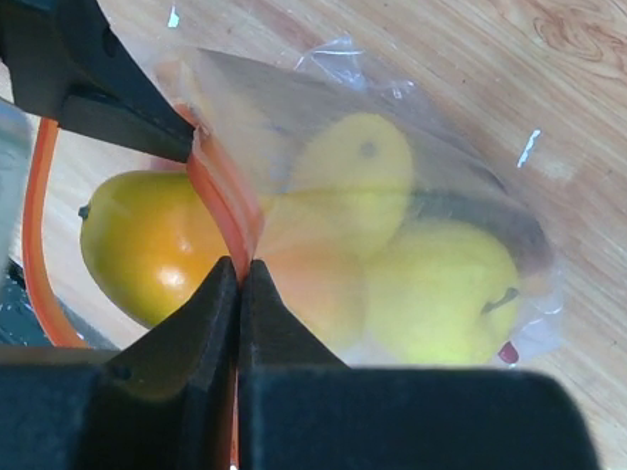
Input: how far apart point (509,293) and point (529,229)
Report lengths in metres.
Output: My estimate is 0.070 metres.
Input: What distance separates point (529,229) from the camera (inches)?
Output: Point (529,229) sits about 14.4 inches away.
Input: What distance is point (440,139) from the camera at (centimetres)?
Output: Maybe 36.6 centimetres.
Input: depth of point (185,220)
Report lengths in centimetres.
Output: Somewhere near 20.2 centimetres.
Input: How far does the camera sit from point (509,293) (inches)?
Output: I'd say 12.3 inches.
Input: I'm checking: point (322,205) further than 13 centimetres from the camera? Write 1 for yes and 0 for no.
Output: 1
